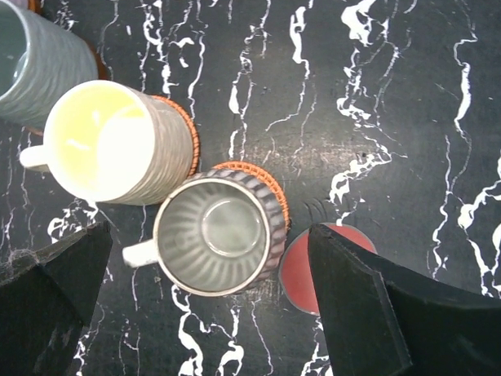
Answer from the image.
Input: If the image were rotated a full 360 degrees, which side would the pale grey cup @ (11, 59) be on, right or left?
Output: left
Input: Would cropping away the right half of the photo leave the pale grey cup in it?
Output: yes
